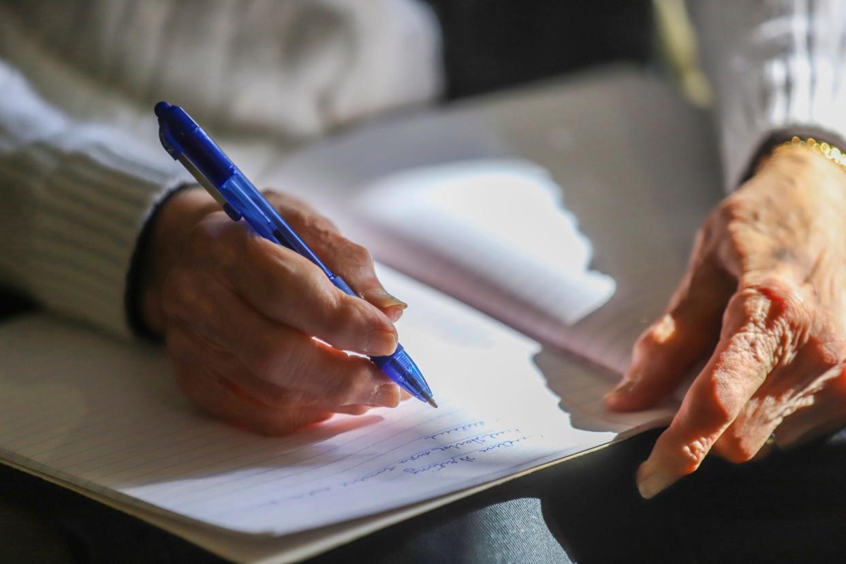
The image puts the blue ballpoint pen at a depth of seventeen inches.
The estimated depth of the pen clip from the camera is sixteen inches.
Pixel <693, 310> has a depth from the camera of eighteen inches.
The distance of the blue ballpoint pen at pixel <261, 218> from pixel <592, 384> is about five inches.
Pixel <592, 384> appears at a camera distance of eighteen inches.
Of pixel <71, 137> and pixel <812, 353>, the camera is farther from pixel <71, 137>.
